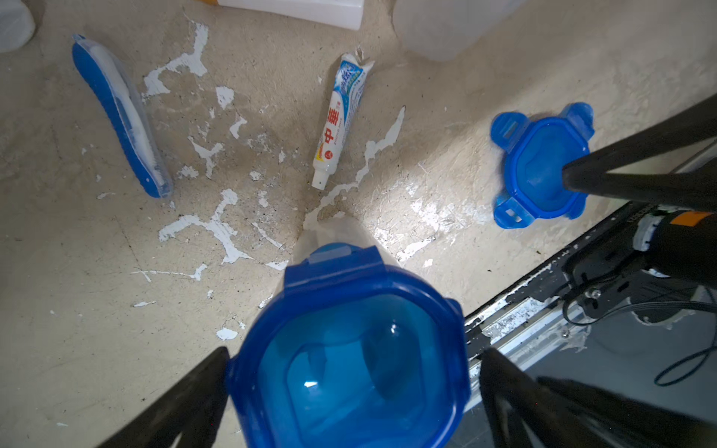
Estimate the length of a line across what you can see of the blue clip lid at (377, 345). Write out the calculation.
Real span ≈ 7.3 cm
Opposite edges: (242, 345), (465, 345)
Span in pixels = 465 - 242 = 223 px
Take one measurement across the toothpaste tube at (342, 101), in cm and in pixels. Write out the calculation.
Real span ≈ 10.9 cm
Opposite edges: (312, 186), (361, 51)
Span in pixels = sqrt((361 - 312)^2 + (186 - 51)^2) = 144 px
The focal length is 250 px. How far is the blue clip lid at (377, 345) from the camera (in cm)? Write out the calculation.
Distance = focal length * real span / span in pixels = 250 * 7.3 / 223 = 8.2 cm
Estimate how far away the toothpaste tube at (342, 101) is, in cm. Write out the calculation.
Distance = focal length * real span / span in pixels = 250 * 10.9 / 144 = 18.9 cm
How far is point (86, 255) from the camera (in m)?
0.203
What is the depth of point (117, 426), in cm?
23.3
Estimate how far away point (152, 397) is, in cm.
23.2
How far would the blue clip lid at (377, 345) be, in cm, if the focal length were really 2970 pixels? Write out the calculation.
Distance = focal length * real span / span in pixels = 2970 * 7.3 / 223 = 97.2 cm
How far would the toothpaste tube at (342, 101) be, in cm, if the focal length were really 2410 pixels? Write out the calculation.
Distance = focal length * real span / span in pixels = 2410 * 10.9 / 144 = 182.4 cm
